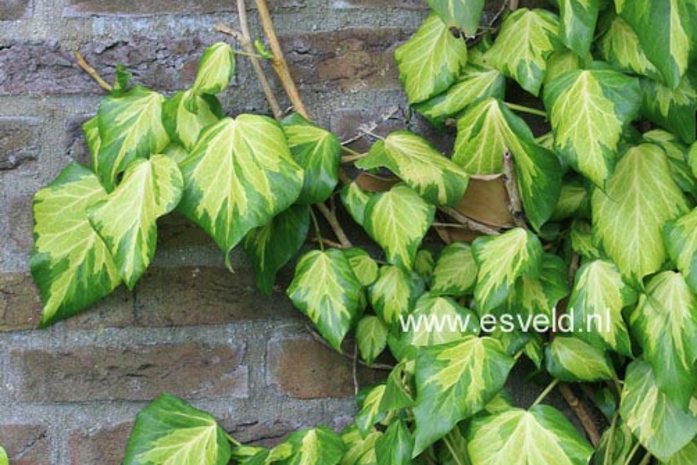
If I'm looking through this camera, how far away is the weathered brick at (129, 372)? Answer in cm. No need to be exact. About 187 centimetres from the camera.
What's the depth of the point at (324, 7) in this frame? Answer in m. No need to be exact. Estimated at 1.86 metres.
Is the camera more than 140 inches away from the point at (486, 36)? No.
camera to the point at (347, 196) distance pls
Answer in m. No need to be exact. The point at (347, 196) sits about 1.81 metres away.
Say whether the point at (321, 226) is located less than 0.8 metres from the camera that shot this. No.
